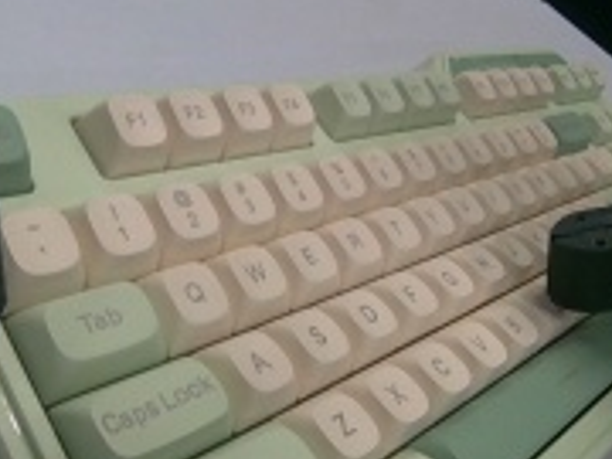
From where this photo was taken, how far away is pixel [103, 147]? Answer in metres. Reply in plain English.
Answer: The distance between the lens and pixel [103, 147] is 0.169 metres.
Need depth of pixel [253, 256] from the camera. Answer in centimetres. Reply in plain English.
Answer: Relative to the camera, pixel [253, 256] sits at a depth of 17.1 centimetres.
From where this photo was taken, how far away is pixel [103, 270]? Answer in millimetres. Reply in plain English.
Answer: Pixel [103, 270] lies at roughly 147 millimetres from the camera.
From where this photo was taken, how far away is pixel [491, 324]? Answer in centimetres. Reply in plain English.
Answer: The distance from the camera to pixel [491, 324] is 20.7 centimetres.
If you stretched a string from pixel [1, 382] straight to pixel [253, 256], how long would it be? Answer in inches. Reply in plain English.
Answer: The distance of pixel [1, 382] from pixel [253, 256] is about 2.5 inches.
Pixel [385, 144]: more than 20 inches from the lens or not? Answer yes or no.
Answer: No.
